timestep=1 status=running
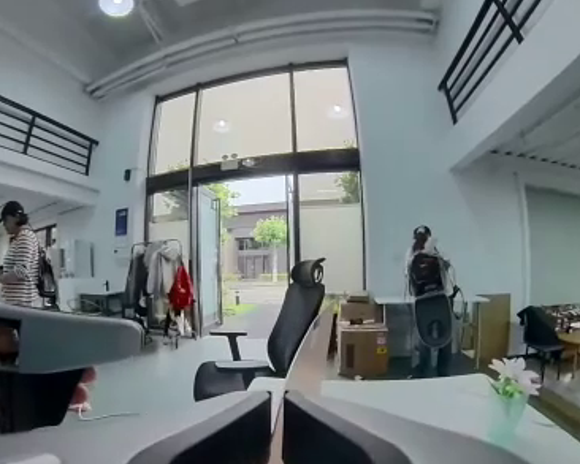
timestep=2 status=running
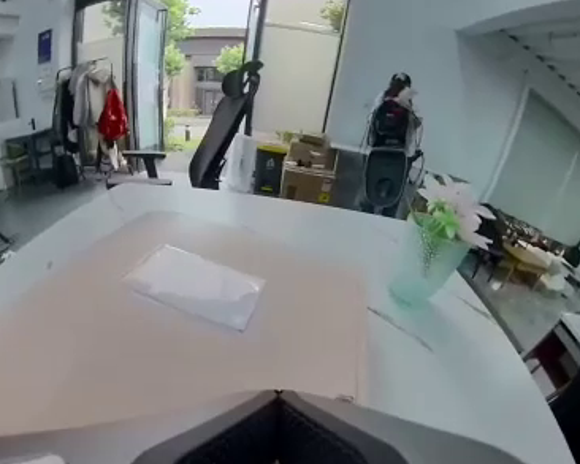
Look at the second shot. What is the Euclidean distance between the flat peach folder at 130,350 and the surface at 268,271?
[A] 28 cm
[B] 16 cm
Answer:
B
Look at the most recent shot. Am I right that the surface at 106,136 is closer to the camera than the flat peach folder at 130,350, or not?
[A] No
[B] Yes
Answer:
A
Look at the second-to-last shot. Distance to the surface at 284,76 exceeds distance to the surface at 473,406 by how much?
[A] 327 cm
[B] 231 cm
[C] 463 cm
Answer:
A
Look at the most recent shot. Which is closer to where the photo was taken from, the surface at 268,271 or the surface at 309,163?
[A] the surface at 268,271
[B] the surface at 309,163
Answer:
A
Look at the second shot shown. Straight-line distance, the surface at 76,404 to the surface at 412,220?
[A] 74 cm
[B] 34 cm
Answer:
B
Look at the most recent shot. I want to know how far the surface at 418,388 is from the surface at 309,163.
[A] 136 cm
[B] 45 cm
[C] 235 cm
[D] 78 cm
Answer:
C
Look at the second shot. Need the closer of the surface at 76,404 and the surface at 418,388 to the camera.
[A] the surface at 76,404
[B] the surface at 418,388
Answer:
A
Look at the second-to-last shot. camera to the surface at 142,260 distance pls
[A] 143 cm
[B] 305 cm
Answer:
B
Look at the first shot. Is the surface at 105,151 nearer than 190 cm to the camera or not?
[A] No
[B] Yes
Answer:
A
